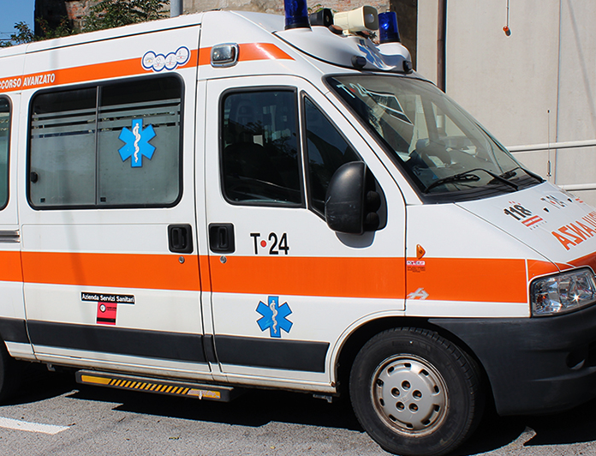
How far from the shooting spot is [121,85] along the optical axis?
525cm

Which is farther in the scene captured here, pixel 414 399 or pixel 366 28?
pixel 366 28

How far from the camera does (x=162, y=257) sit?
506 centimetres

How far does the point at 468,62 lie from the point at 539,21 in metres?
1.20

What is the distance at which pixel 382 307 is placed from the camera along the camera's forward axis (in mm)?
4464

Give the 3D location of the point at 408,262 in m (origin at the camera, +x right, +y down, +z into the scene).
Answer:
(0.60, 0.19, 4.39)

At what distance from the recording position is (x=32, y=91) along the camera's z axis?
18.4ft

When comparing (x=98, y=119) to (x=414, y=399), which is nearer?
(x=414, y=399)

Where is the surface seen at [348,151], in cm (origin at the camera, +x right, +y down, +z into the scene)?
(29, -44, 456)

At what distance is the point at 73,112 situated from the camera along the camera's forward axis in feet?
17.8

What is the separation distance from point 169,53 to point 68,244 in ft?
4.90

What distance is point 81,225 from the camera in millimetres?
5359

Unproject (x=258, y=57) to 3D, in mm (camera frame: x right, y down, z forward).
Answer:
(-242, -1033, 4797)

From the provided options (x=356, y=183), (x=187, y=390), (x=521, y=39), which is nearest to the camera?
(x=356, y=183)

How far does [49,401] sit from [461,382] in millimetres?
3285

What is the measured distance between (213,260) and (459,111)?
202cm

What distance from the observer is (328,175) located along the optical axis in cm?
459

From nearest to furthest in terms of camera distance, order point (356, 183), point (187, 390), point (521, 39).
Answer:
point (356, 183) < point (187, 390) < point (521, 39)

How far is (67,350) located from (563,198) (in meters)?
3.52

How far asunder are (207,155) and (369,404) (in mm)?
1767

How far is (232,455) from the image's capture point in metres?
4.80

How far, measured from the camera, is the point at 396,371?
4.52 m

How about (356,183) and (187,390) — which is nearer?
(356,183)
